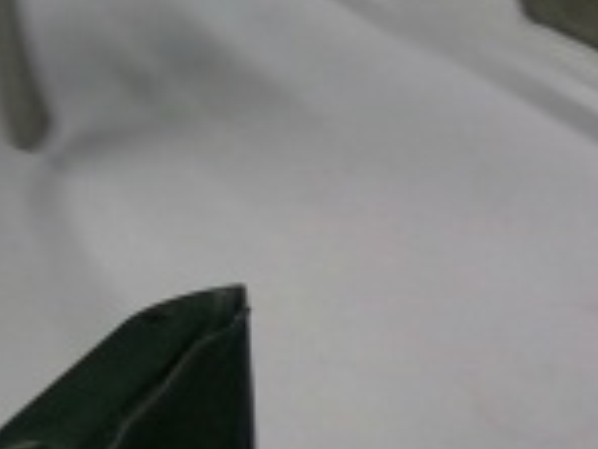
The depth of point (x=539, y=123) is 25.9 cm.
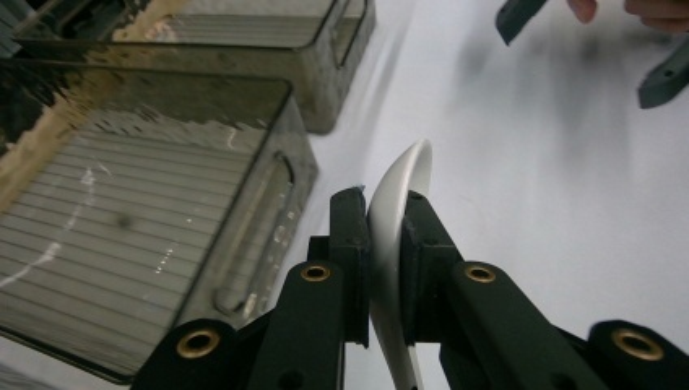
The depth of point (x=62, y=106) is 29.5 cm.
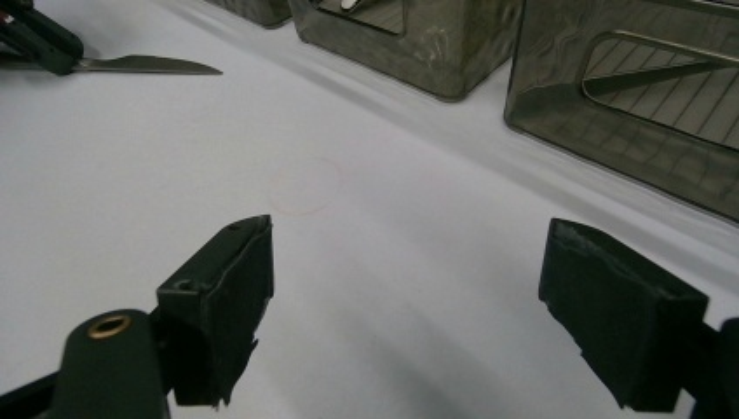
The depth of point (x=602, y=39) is 14.2 cm.
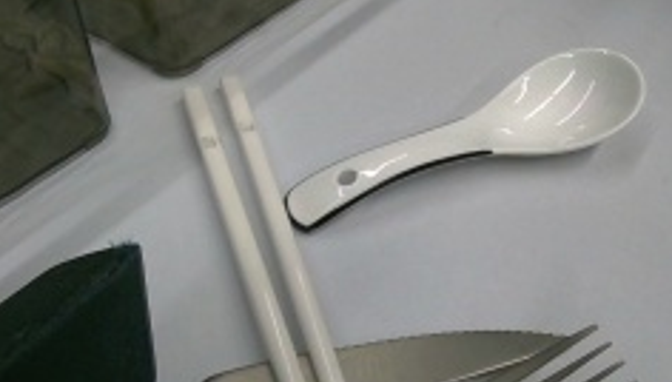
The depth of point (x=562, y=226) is 19.8 cm.
